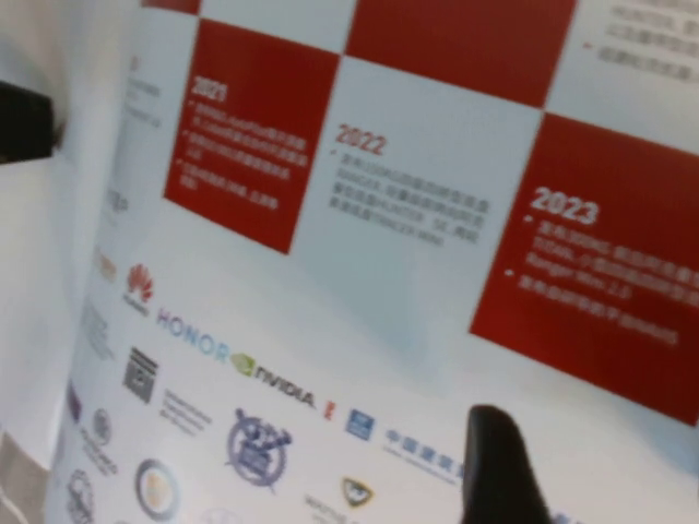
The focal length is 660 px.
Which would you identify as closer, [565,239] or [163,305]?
[565,239]

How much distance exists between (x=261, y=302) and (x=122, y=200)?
0.059 meters

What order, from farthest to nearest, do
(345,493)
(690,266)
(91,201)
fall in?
(91,201) > (345,493) > (690,266)

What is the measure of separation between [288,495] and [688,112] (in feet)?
0.384

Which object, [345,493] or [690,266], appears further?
[345,493]

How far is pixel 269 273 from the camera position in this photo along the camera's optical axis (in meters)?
0.158

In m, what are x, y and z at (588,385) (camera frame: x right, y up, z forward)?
(0.046, -0.021, 0.129)

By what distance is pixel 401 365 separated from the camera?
14.4 centimetres

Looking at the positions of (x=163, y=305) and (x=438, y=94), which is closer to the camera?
(x=438, y=94)

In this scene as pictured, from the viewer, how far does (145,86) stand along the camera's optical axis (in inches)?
7.12

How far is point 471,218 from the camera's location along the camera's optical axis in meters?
0.136

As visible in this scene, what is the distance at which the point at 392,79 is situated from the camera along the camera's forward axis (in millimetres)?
141

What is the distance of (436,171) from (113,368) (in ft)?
0.366

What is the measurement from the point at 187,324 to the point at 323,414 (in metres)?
0.045

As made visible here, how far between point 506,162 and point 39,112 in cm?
16.7

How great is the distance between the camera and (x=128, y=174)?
0.187 meters

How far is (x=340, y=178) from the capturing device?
14.8 centimetres

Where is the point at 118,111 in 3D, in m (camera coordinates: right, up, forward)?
(-0.072, 0.052, 0.212)

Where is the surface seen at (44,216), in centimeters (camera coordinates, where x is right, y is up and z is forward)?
(-10.8, 2.2, 23.8)

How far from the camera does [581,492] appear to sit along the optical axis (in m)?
0.130

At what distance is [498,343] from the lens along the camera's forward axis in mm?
135

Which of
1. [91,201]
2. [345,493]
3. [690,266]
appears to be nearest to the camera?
[690,266]

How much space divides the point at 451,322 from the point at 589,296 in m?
0.028
